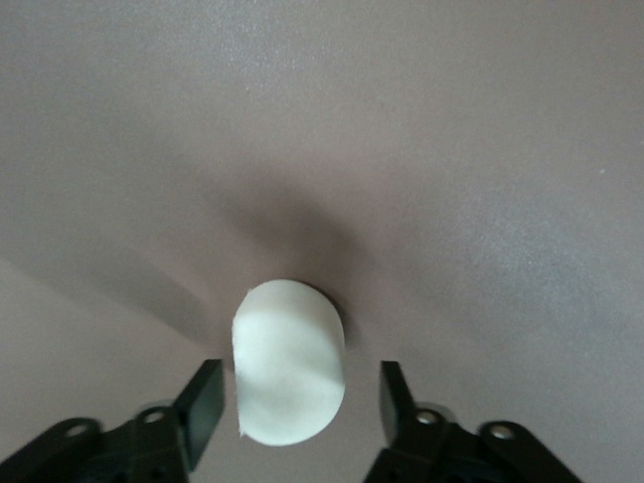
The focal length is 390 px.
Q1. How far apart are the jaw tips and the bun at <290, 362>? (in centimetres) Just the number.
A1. 3.2

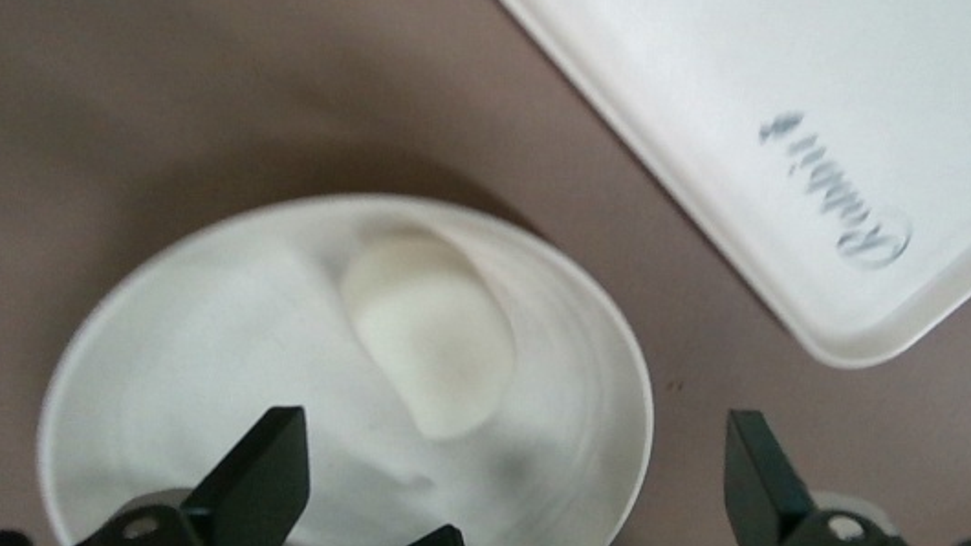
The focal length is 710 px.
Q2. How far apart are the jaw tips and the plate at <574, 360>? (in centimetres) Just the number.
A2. 9.9

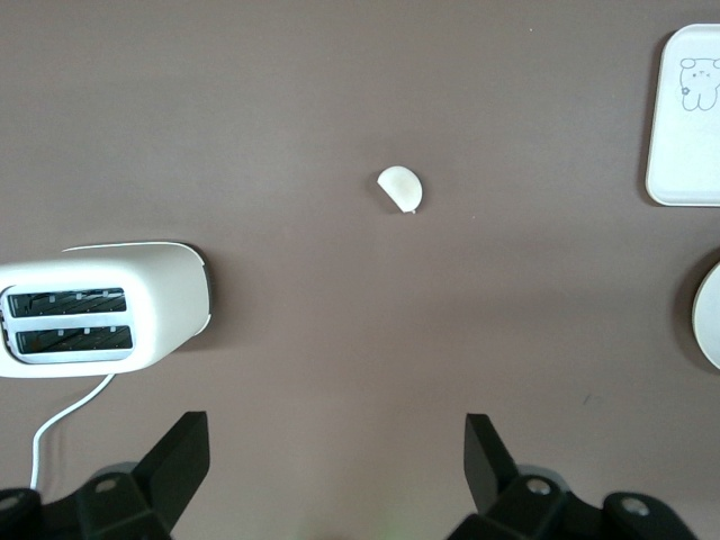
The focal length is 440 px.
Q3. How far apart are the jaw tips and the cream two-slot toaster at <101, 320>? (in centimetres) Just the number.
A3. 41.5

